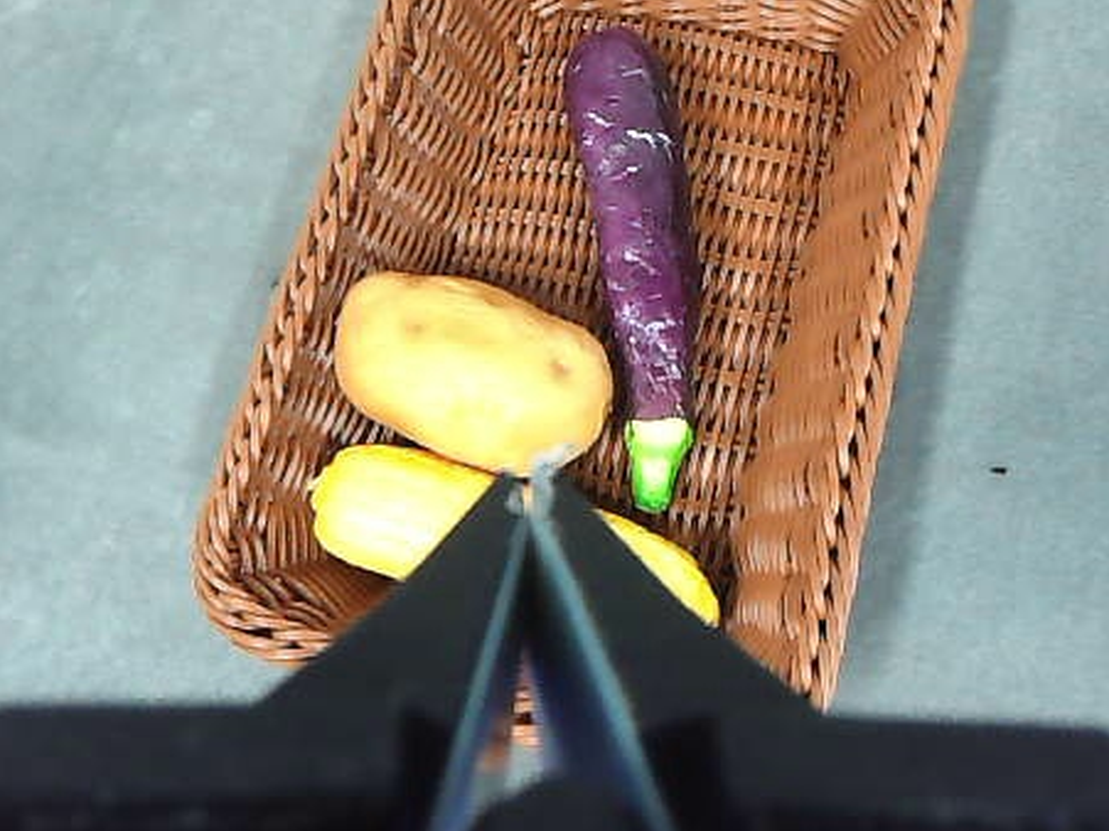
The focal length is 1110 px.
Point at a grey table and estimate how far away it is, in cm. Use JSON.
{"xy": [8, 141], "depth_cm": 47.7}
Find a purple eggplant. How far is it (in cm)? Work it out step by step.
Location: (635, 224)
Opposite edges: (607, 31), (680, 467)
Apparent span = sqrt((680 - 607)**2 + (467 - 31)**2) = 442 px
Actual span ~ 15.4 cm
Distance = focal length * actual span / apparent span = 1110 * 15.4 / 442 = 38.7 cm
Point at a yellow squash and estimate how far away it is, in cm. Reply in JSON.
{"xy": [382, 510], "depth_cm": 34.8}
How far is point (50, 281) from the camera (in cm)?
45.3
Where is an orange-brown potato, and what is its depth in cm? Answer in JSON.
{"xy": [470, 370], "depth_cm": 34.2}
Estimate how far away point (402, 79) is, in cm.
39.5
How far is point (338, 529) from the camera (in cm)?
35.2
